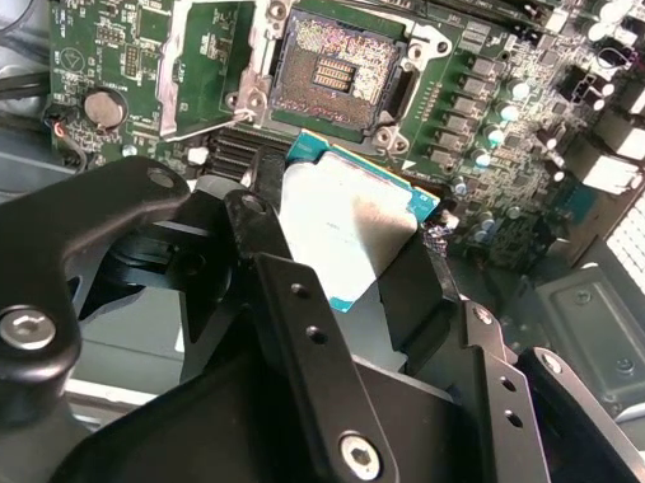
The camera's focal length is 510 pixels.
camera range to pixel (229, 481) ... 0.060 metres
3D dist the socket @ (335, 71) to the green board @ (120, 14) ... 0.109 metres
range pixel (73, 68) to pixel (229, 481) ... 0.258 metres
